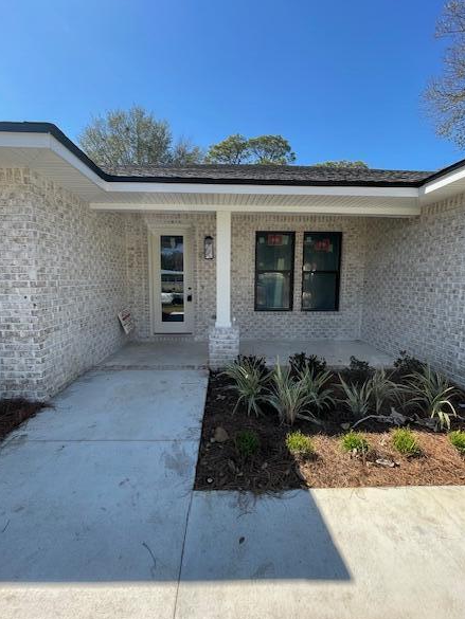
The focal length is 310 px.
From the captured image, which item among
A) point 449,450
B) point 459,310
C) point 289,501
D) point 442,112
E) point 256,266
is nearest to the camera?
point 289,501

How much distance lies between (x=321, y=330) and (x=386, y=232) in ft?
8.58

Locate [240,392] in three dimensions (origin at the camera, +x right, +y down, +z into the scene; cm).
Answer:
(11, 105, 399)

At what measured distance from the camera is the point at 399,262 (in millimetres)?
6115

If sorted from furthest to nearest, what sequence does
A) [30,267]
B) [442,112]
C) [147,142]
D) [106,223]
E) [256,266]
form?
[147,142] > [442,112] > [256,266] > [106,223] > [30,267]

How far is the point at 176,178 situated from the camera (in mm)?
4322

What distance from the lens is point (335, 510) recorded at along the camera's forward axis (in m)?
2.34

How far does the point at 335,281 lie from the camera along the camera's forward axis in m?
7.52

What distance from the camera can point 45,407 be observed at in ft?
12.9

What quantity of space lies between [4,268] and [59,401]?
1.82 metres

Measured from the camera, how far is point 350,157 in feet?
63.3

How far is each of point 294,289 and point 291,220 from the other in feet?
5.29

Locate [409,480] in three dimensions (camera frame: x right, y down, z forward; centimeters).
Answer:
(150, 145, 267)

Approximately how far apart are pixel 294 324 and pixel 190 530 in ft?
18.9

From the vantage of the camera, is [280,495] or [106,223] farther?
[106,223]

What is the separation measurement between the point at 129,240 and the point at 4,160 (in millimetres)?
3745

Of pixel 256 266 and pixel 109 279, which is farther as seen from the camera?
pixel 256 266

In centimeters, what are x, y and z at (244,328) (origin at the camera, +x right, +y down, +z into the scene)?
(28, 45, 748)

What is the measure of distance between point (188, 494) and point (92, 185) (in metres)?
3.98

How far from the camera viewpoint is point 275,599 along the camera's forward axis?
171cm

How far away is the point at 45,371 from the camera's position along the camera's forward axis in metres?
4.04

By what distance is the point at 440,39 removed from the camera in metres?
8.61
